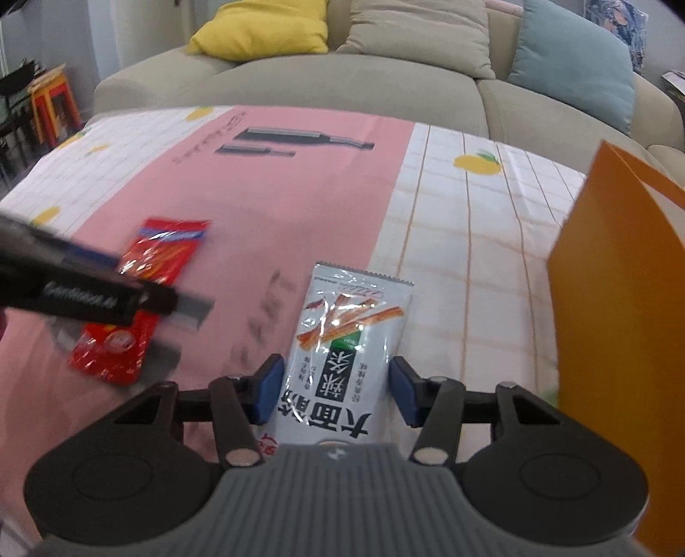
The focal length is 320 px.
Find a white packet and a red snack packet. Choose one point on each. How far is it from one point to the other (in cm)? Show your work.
White packet: pixel (334, 391), depth: about 13.1 cm
Red snack packet: pixel (110, 352), depth: about 15.0 cm
Gap in the image plane: about 13.0 cm
Depth gap = 15.0 - 13.1 = 1.9 cm
Total distance = sqrt(gap in the image plane^2 + depth gap^2) = sqrt(13.0^2 + 1.9^2) = 13.1 cm
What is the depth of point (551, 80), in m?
0.646
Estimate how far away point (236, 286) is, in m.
0.204
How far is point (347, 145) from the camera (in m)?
0.341
